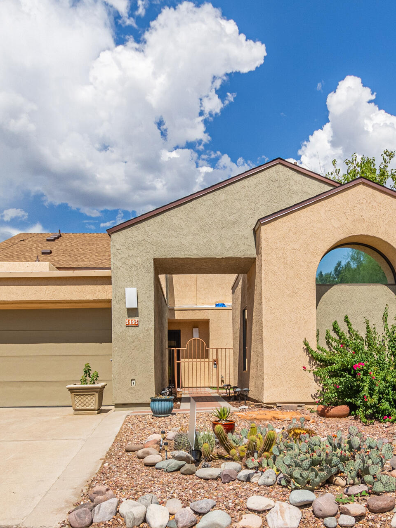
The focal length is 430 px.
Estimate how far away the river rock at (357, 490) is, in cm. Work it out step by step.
Edge pixels: (344, 492), (368, 488)
Actual span ≈ 26.6 cm
Span in the image = sqrt((368 - 344)^2 + (492 - 488)^2) = 24 px
Distance from the camera = focal length * actual span / span in the image = 430 * 26.6 / 24 = 476.6 cm
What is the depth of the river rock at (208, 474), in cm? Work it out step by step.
Edge pixels: (195, 473), (220, 473)
Actual span ≈ 30.6 cm
Span in the image = 220 - 195 = 25 px
Distance from the camera = focal length * actual span / span in the image = 430 * 30.6 / 25 = 526.3 cm
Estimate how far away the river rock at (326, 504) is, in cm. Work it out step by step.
Edge pixels: (311, 506), (338, 506)
Actual span ≈ 26.5 cm
Span in the image = 338 - 311 = 27 px
Distance from the camera = focal length * actual span / span in the image = 430 * 26.5 / 27 = 422.0 cm
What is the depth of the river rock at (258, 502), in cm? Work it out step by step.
Edge pixels: (245, 503), (274, 503)
Actual span ≈ 29.1 cm
Span in the image = 274 - 245 = 29 px
Distance from the camera = focal length * actual span / span in the image = 430 * 29.1 / 29 = 431.5 cm
